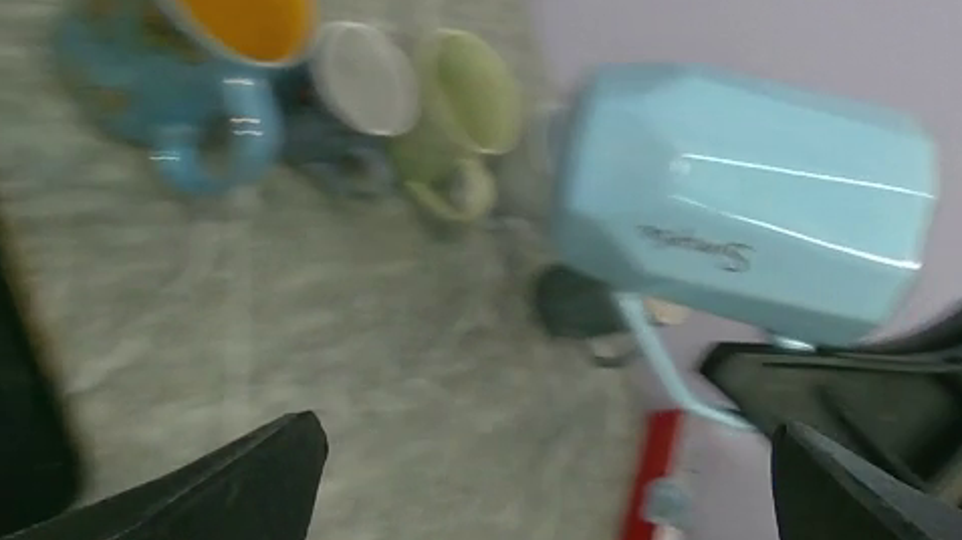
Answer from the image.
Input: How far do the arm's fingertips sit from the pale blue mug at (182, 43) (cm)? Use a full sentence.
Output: The pale blue mug at (182, 43) lies roughly 30.5 cm from the fingertips.
